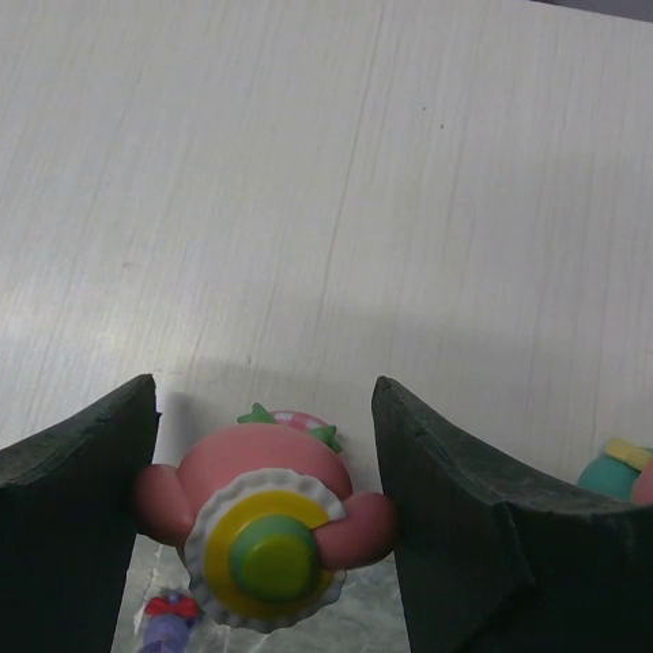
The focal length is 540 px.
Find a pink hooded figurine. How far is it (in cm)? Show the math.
Location: (260, 510)
Endpoints: (206, 437), (331, 602)
Size in pixels = √((331 - 206)² + (602 - 437)²) = 207 px
True size ≈ 4.1 cm
Depth = focal length × true size / size in pixels = 540 × 4.1 / 207 = 10.7 cm
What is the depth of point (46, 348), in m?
0.17
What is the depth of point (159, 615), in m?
0.43
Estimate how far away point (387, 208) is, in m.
0.18
